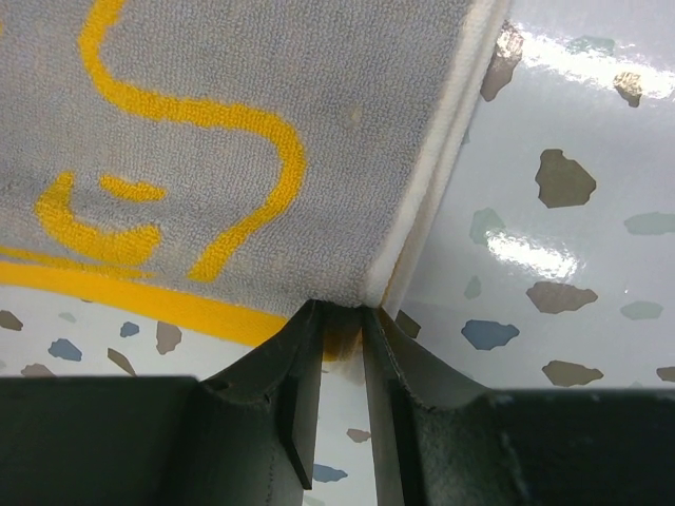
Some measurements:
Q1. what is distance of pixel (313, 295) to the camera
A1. 14.5 cm

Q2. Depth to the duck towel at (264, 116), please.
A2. 13.0 cm

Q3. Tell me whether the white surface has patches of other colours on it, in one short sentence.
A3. Yes, the white surface has patches of other colours.

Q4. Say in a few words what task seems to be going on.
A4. Folding a towel

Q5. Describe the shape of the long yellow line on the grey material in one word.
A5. Wavy

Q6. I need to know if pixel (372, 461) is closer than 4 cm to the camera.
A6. no

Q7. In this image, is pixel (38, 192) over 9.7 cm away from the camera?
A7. yes

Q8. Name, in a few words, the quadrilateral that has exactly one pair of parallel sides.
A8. A trapezoid (or trapezium)

